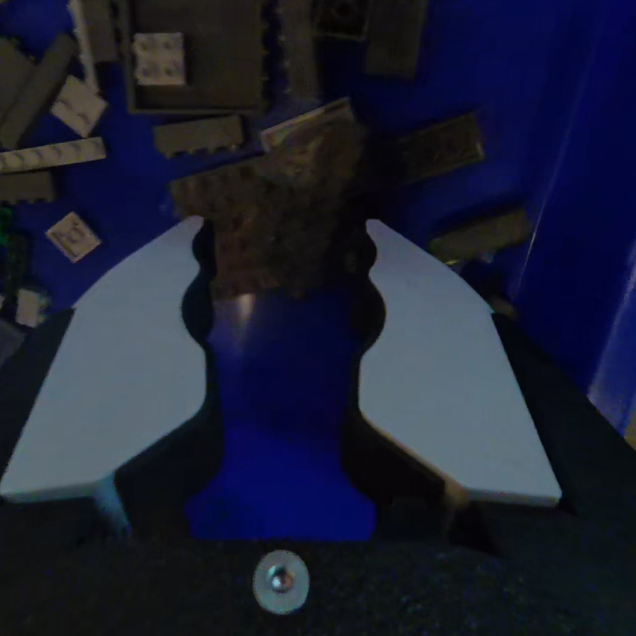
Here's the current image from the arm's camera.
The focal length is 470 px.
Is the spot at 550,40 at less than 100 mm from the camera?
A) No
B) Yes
A

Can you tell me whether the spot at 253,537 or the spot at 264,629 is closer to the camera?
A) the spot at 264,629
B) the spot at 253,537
A

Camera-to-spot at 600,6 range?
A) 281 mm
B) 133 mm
B

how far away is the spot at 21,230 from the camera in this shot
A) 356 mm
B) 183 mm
B

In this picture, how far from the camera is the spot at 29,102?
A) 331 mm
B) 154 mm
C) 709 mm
B

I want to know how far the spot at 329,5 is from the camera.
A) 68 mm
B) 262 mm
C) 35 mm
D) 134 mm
D

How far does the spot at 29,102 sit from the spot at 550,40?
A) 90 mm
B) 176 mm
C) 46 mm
B

